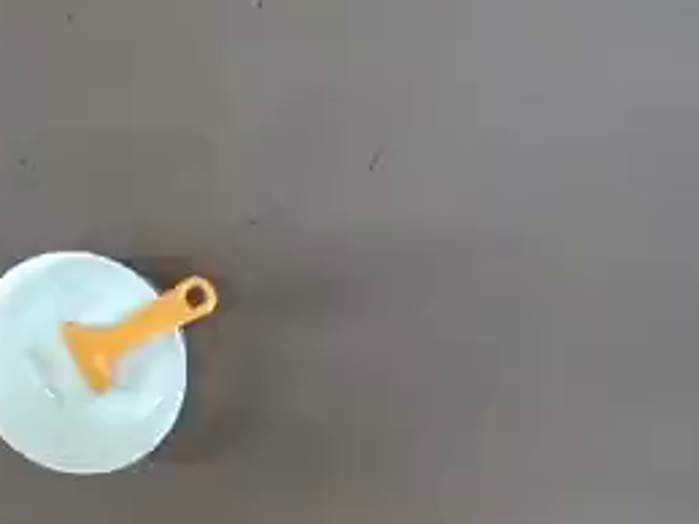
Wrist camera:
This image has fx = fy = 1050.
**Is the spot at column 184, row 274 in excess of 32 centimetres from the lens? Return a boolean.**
true

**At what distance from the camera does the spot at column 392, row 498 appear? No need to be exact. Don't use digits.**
fifty-eight centimetres

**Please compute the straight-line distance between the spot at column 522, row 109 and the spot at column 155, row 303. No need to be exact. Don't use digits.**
twenty-one centimetres

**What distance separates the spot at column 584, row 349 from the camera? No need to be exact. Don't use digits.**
fifty-six centimetres

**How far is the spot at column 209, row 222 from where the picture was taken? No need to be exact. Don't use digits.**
fifty-seven centimetres

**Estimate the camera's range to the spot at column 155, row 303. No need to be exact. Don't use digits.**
fifty-five centimetres

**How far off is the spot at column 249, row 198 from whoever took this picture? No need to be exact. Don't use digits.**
fifty-seven centimetres

